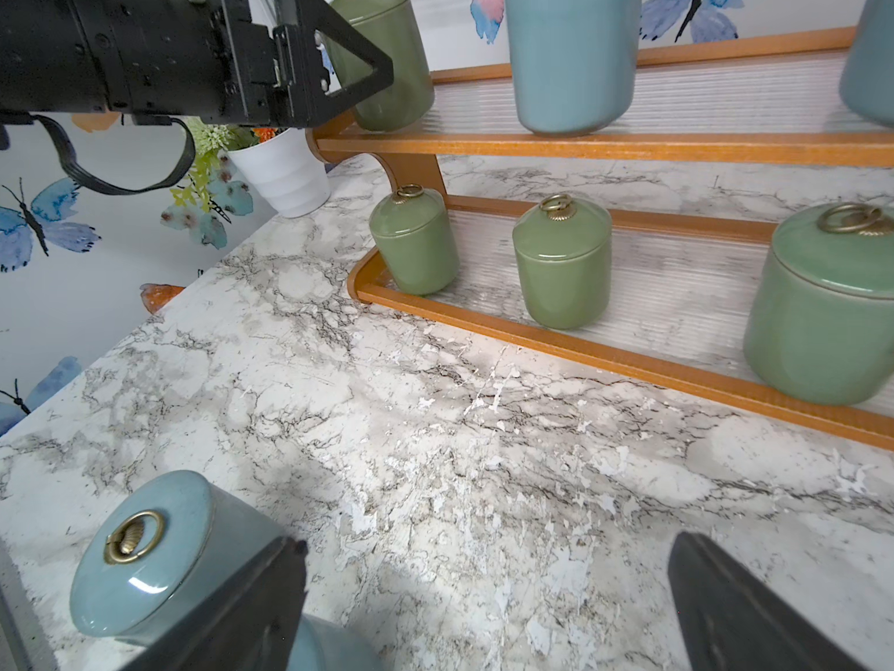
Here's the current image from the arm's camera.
In the camera picture, the jaws need to travel toward the green canister at (864, 271) by going up.
In this image, the green canister at (864, 271) sits on the gripper's right.
The side offset from the fingertips to the pale blue tea canister at (183, 533) works out to 16 centimetres left.
The along-axis distance from the fingertips to the green canister at (864, 271) works out to 12 centimetres.
